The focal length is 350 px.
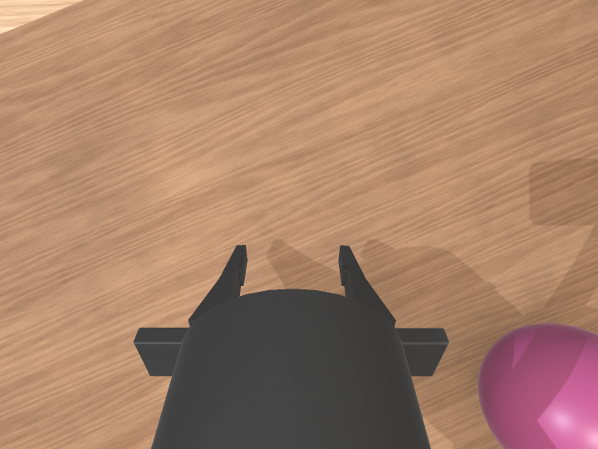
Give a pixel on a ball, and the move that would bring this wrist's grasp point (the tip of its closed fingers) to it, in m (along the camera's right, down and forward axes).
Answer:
[541, 387], offset (0.096, 0.050, -0.021)

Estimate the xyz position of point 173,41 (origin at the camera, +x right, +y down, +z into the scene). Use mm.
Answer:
(-58, -84, 159)

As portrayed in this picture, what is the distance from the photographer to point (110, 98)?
0.160m

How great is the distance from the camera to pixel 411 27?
165mm

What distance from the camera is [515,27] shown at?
169 mm

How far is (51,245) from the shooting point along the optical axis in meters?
0.164

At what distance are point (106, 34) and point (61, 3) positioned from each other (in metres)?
0.023

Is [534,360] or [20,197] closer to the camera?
[534,360]

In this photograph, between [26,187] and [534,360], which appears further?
[26,187]

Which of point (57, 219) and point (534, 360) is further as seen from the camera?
point (57, 219)

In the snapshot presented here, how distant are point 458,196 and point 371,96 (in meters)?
0.066

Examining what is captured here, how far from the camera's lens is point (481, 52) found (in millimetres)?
169

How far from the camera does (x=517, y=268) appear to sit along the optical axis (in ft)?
0.592

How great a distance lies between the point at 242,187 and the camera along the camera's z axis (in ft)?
0.549

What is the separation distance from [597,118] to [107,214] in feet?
0.814

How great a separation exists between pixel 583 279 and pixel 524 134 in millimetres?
84

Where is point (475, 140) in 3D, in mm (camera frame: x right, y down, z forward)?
(88, -42, 172)

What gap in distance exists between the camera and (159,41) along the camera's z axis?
0.159 m
